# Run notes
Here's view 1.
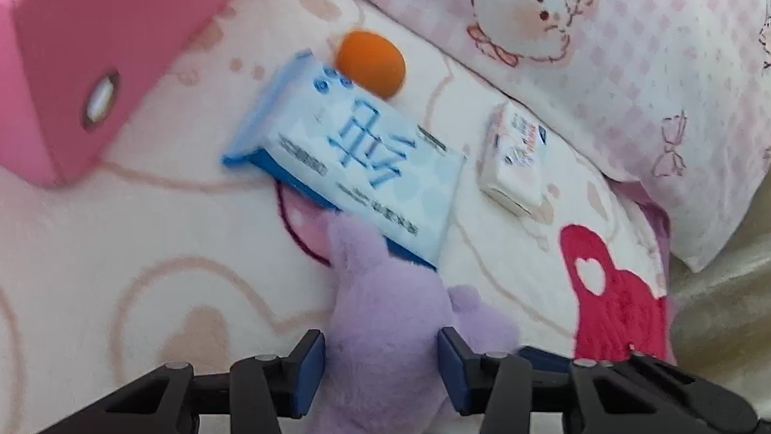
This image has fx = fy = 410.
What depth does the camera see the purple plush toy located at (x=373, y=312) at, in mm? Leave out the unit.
146

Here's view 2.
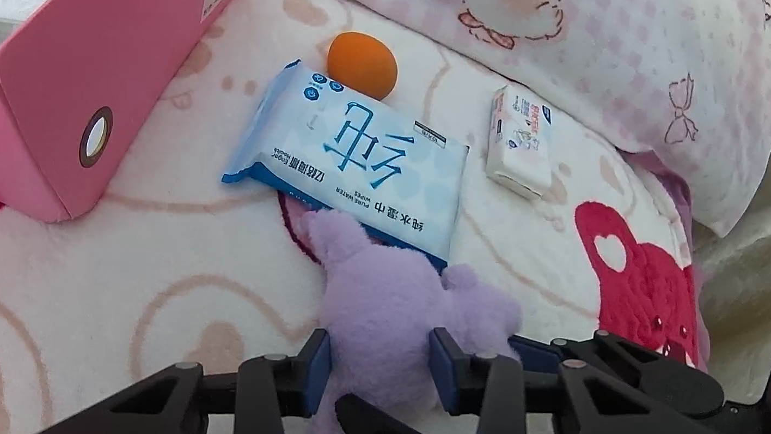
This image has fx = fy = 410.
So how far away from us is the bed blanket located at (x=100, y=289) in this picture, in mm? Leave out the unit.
143

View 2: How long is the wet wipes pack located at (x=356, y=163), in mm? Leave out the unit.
120

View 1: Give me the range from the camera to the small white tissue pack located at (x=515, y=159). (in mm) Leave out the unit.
265

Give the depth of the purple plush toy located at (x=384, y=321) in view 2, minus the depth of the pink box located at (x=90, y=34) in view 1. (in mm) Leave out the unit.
58

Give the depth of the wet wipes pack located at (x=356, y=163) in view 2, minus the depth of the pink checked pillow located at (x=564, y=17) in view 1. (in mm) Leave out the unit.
-73

